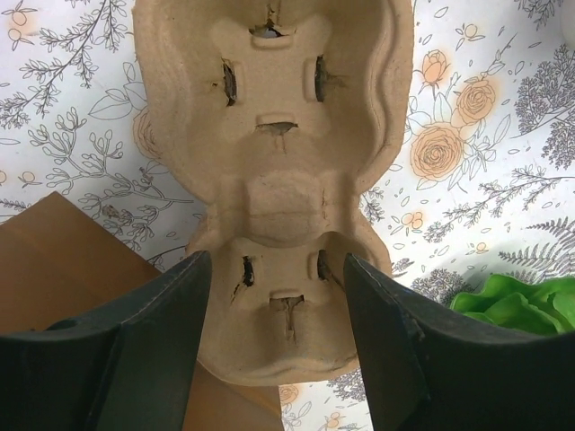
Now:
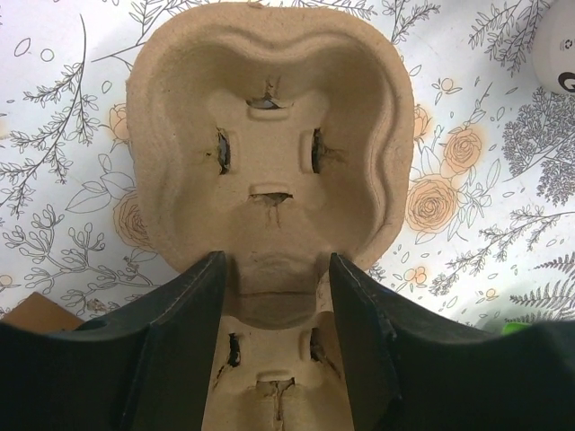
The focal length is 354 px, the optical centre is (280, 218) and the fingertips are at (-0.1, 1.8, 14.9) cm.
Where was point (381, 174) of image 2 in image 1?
[381, 96]
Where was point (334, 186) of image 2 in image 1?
[337, 112]
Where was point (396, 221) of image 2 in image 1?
[395, 142]
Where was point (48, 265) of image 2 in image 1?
[69, 167]
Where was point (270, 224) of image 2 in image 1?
[277, 151]
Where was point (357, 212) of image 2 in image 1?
[358, 135]
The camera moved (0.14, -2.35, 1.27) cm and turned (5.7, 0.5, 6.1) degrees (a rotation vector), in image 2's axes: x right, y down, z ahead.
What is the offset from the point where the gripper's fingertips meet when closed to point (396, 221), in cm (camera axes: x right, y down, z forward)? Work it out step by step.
Same point in image 1: (395, 142)
Lens distortion: small
Without the rotation = (395, 142) rotated by (-5.7, -0.5, -6.1) degrees = (383, 167)
Disparity in y = 167 - 221 = -54 px
Pixels from centre = 167 - 218 = -51 px
Depth = (focal length · move down - pixels from centre · move ahead) / disparity = (354 · (-2.35) - (-51) · 1.27) / (-54) = (-831.9 - (-64.77)) / (-54) = -767.13 / (-54) = 14.2 cm
Right of the camera = (x - centre x) · depth / focal length = (396 - 280) · 14.2 / 354 = 4.7 cm
Down from the camera = (y - centre y) · depth / focal length = (221 - 218) · 14.2 / 354 = 0.1 cm
From the fingertips = (right, down, depth) - fingertips = (4.7, 0.1, 14.2) - (-0.1, 1.8, 14.9) = (4.8, -1.7, -0.7) cm
Between the fingers? maybe
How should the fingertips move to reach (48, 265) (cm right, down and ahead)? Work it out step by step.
Same point in image 1: (69, 167)
Lens distortion: small
Without the rotation = (69, 167) rotated by (-5.7, -0.5, -6.1) degrees = (64, 225)
Disparity in y = 225 - 265 = -40 px
Pixels from centre = 225 - 218 = 7 px
Depth = (focal length · move down - pixels from centre · move ahead) / disparity = (354 · (-2.35) - 7 · 1.27) / (-40) = (-831.9 - 8.89) / (-40) = -840.79 / (-40) = 21.0 cm
Right of the camera = (x - centre x) · depth / focal length = (48 - 280) · 21.0 / 354 = -13.8 cm
Down from the camera = (y - centre y) · depth / focal length = (265 - 218) · 21.0 / 354 = 2.8 cm
From the fingertips = (right, down, depth) - fingertips = (-13.8, 2.8, 21.0) - (-0.1, 1.8, 14.9) = (-13.7, 1.0, 6.1) cm
Between the fingers? no
